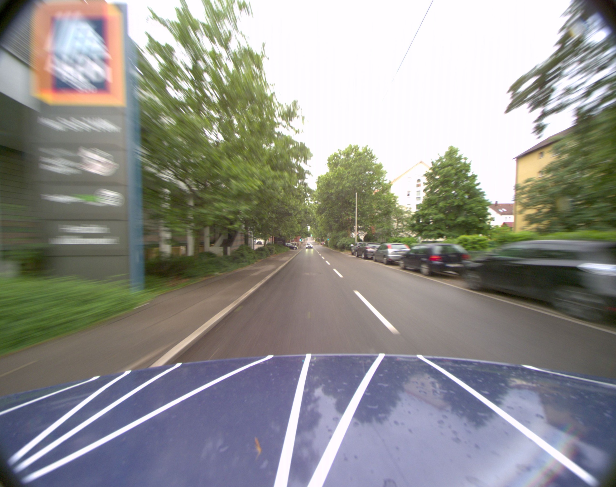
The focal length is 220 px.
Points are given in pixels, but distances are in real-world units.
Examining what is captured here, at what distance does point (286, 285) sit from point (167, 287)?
422 cm

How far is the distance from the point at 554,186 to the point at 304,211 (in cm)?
1916

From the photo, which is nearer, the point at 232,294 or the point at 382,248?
the point at 232,294

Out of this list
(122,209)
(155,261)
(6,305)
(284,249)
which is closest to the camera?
(6,305)

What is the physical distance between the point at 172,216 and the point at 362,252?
15.9 m

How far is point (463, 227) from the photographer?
26569mm

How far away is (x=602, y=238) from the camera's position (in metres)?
10.3

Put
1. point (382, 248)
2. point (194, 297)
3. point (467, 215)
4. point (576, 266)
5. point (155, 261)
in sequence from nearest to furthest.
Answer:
point (576, 266) < point (194, 297) < point (155, 261) < point (382, 248) < point (467, 215)

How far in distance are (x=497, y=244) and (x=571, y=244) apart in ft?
13.2

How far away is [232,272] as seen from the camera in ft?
37.5

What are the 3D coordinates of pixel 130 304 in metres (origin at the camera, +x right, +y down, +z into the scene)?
(-4.12, 1.34, 5.00)

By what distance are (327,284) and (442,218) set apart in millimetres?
23227

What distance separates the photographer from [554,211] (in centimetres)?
1588

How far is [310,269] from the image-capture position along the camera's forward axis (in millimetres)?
13735

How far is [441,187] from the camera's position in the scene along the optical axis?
27370mm

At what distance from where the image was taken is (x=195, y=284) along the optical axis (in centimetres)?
815

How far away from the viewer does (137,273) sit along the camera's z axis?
585cm

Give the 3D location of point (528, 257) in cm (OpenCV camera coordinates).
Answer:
(511, 26, 503)

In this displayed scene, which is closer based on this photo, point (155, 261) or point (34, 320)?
point (34, 320)

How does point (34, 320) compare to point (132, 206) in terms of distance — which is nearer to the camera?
point (34, 320)

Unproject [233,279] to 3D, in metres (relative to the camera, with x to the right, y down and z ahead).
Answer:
(-3.39, 1.49, 9.70)

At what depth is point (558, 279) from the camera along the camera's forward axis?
4393 millimetres

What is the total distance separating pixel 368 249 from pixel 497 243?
864 centimetres
